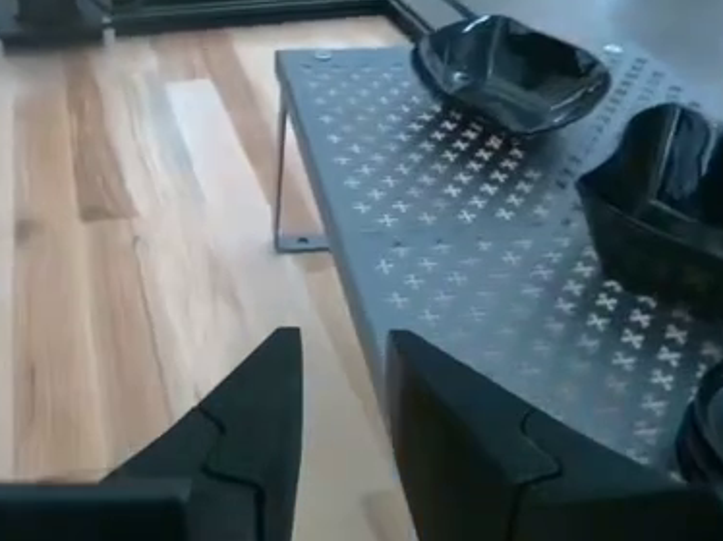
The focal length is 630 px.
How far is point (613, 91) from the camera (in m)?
0.318
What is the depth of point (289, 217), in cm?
44.7
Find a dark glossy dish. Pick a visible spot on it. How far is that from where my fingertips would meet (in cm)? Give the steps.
Where the fingertips would meet: at (348, 355), depth ≈ 10.9 cm
Dark glossy dish: at (513, 76), depth ≈ 29.6 cm
Ahead = object depth − fingertip depth = 29.6 − 10.9 = 18.7 cm
Right of the fingertips ≈ 9.6 cm
Down from the fingertips ≈ -10.0 cm
Distance = √(ahead² + right² + down²) = √(18.7² + 9.6² + (-10.0)²) = 23.3 cm
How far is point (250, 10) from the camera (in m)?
0.692
